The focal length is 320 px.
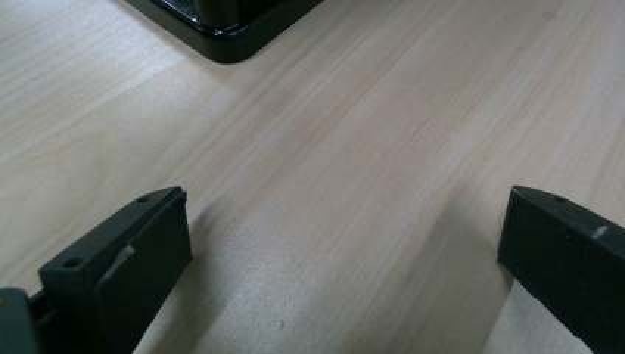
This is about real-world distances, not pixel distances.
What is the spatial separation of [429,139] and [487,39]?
2.48 inches

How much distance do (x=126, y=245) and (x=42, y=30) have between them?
0.14 meters

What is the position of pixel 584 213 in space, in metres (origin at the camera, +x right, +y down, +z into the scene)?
(0.057, 0.008, 0.066)

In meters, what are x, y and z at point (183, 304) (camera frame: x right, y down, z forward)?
(-0.036, 0.037, 0.090)

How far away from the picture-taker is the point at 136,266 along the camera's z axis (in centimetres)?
6.3

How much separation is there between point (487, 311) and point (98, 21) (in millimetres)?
190

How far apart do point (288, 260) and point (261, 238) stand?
1.1cm

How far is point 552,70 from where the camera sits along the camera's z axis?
131 mm

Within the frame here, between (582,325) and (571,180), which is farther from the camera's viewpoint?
(571,180)

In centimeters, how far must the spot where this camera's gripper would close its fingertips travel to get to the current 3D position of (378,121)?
3.1

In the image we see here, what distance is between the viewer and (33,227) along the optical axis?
0.10m

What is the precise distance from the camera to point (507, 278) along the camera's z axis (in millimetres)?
94

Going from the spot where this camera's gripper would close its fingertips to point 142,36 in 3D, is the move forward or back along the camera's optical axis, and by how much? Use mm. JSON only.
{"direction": "forward", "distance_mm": 27}

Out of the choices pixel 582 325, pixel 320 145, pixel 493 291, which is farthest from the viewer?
pixel 320 145

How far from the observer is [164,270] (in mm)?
73

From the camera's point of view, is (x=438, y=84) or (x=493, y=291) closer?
(x=493, y=291)

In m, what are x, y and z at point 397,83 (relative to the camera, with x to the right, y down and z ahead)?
(0.034, -0.037, 0.127)

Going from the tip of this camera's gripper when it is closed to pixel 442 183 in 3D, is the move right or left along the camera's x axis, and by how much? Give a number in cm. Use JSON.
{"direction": "right", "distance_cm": 3.4}

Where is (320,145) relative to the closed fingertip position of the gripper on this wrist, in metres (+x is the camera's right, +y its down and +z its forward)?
(-0.007, -0.018, 0.002)

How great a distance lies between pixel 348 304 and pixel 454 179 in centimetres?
5.5

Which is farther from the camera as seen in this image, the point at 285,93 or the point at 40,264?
the point at 285,93

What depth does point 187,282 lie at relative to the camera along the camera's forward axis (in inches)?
3.67

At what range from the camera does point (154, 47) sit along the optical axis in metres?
0.14

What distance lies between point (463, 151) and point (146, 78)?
12.6 cm

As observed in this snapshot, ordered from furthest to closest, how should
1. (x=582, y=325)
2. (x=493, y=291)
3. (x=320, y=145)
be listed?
(x=320, y=145) → (x=493, y=291) → (x=582, y=325)

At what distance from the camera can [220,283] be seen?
0.305 ft

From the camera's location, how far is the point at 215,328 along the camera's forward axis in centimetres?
8.8
